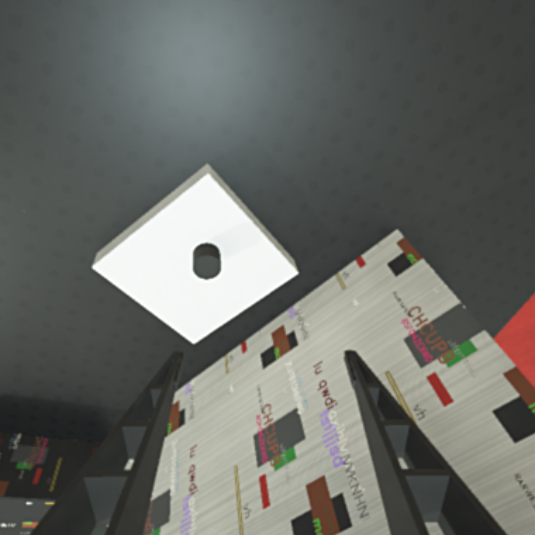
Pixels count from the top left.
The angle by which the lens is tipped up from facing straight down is 36°.
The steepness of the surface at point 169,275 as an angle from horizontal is 0°.
